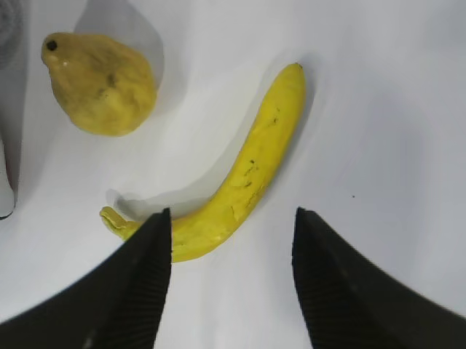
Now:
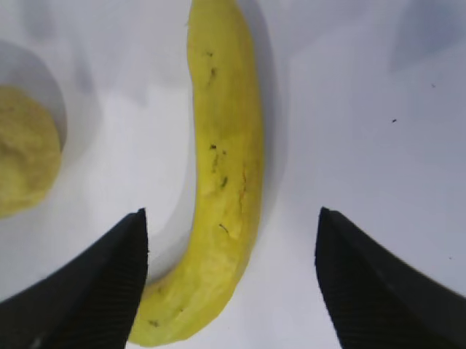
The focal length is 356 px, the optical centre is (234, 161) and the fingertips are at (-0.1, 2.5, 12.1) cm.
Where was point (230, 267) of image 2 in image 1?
[225, 234]
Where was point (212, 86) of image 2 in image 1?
[269, 128]
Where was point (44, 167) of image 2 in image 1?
[142, 116]
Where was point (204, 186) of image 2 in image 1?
[234, 180]
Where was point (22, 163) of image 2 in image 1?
[136, 111]
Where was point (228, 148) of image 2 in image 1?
[260, 167]
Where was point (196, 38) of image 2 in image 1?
[274, 96]
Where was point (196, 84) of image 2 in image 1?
[261, 122]
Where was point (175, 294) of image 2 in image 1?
[181, 234]
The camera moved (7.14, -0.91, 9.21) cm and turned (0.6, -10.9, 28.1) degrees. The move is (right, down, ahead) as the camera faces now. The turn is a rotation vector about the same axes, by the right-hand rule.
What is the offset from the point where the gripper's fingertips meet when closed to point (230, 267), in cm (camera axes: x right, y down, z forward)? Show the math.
In image 1: (225, 234)
Lens distortion: small
Corrected for the turn = (225, 234) rotated by (-0.6, 10.9, -28.1) degrees = (328, 218)
Shift in x = 328 - 230 = 98 px
Pixels from centre = 328 - 234 = 94 px
Depth = (focal length * move right - pixels from centre * move ahead) / shift = (356 * 7.14 - 94 * 9.21) / 98 = (2541.84 - 865.74) / 98 = 1676.1 / 98 = 17.1 cm
Right of the camera = (x - centre x) * depth / focal length = (230 - 234) * 17.1 / 356 = -0.2 cm
Down from the camera = (y - centre y) * depth / focal length = (267 - 161) * 17.1 / 356 = 5.1 cm
From the fingertips = (right, down, depth) - fingertips = (-0.2, 5.1, 17.1) - (-0.1, 2.5, 12.1) = (-0.1, 2.6, 5.0) cm
Between the fingers? no
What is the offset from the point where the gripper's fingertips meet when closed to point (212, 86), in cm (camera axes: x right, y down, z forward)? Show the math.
In image 1: (269, 128)
Lens distortion: small
Corrected for the turn = (269, 128) rotated by (-0.6, 10.9, -28.1) degrees = (317, 101)
Shift in x = 317 - 212 = 105 px
Pixels from centre = 317 - 234 = 83 px
Depth = (focal length * move right - pixels from centre * move ahead) / shift = (356 * 7.14 - 83 * 9.21) / 105 = (2541.84 - 764.43) / 105 = 1777.41 / 105 = 16.9 cm
Right of the camera = (x - centre x) * depth / focal length = (212 - 234) * 16.9 / 356 = -1.0 cm
Down from the camera = (y - centre y) * depth / focal length = (86 - 161) * 16.9 / 356 = -3.6 cm
From the fingertips = (right, down, depth) - fingertips = (-1.0, -3.6, 16.9) - (-0.1, 2.5, 12.1) = (-0.9, -6.1, 4.8) cm
Between the fingers? no
